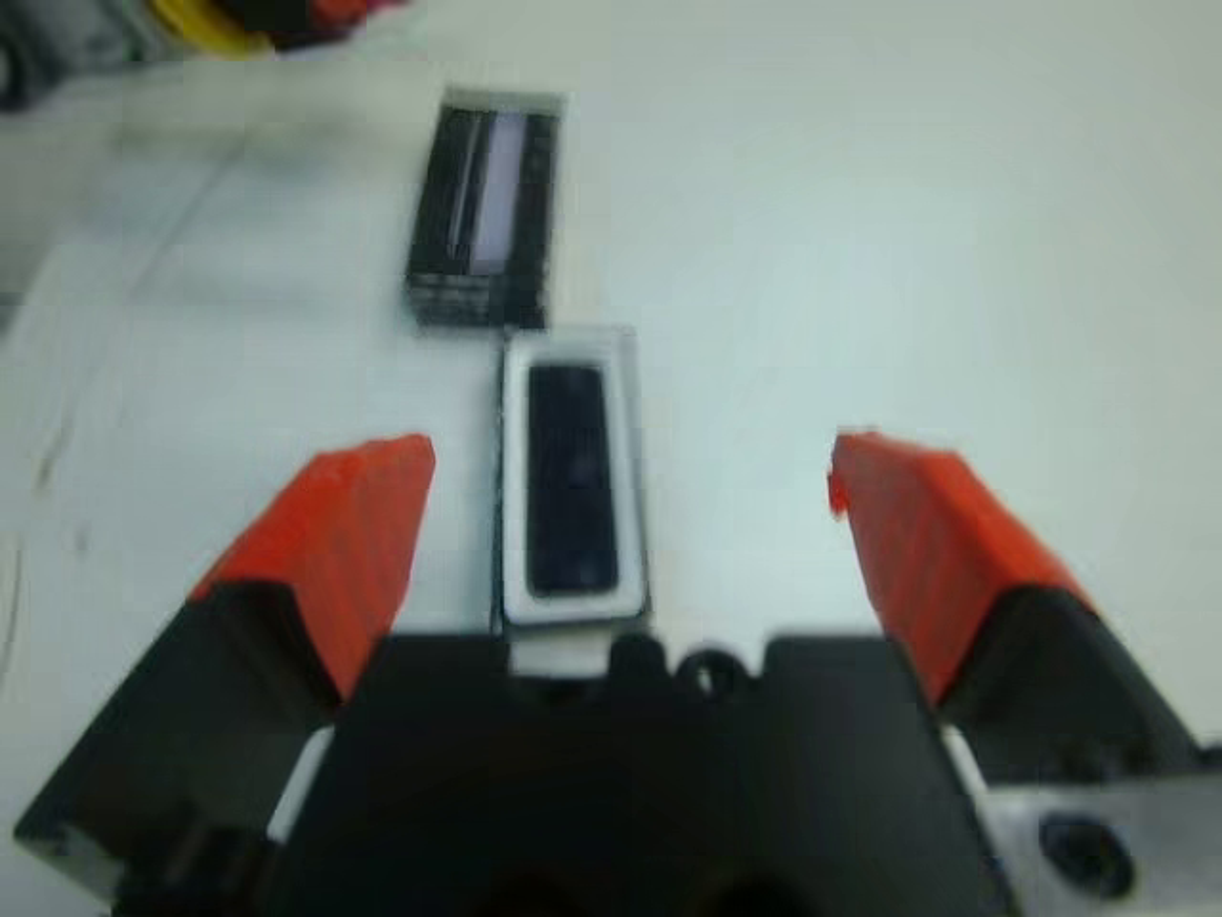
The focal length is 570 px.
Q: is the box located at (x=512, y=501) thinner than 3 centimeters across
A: no
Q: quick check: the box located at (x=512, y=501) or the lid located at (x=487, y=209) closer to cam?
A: It's the box.
